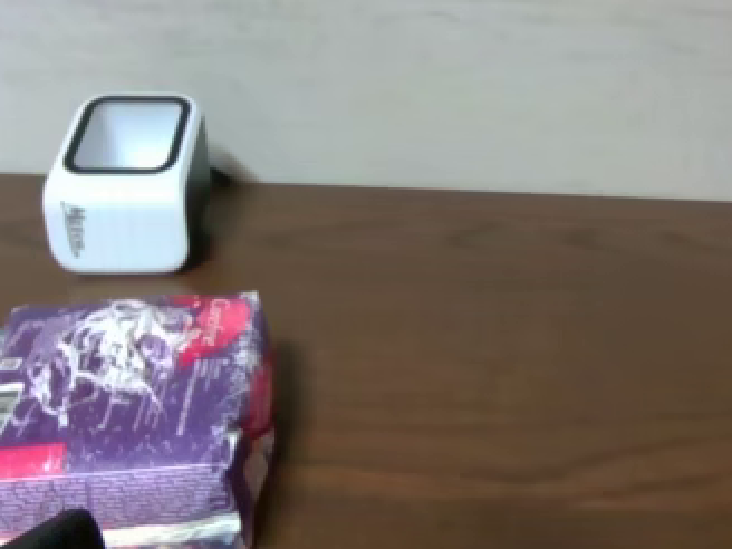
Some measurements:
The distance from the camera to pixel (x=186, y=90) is 0.605 metres.
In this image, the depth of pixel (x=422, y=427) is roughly 0.356 metres.
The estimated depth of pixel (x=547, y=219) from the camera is 0.561 metres.
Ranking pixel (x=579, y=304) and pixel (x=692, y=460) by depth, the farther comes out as pixel (x=579, y=304).
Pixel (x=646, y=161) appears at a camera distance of 0.580 metres.
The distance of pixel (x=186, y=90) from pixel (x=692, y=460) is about 0.471 metres.
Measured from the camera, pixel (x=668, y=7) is 0.523 metres away.
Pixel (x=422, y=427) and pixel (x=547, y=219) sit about 0.263 metres from each other.
